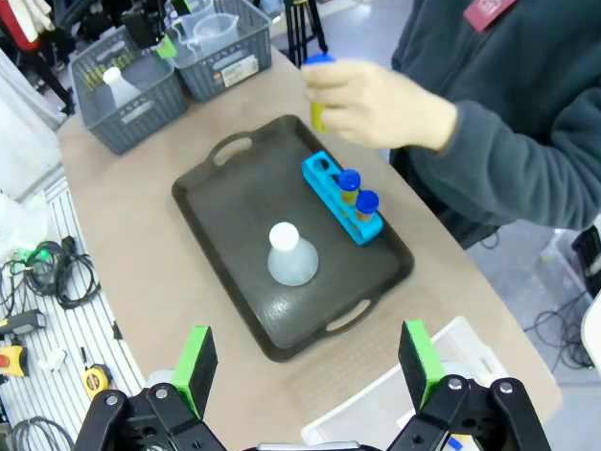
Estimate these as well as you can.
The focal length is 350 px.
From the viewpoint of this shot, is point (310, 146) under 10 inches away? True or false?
False
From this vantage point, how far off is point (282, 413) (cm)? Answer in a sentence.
Along the camera's viewing axis, point (282, 413) is 50.1 centimeters out.
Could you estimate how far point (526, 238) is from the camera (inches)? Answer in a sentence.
The camera is separated from point (526, 238) by 58.0 inches.
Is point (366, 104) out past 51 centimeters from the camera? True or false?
False
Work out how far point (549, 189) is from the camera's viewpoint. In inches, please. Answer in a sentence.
From the lens, point (549, 189) is about 13.2 inches away.
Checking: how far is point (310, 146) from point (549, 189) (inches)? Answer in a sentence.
The straight-line distance between point (310, 146) and point (549, 189) is 17.4 inches.
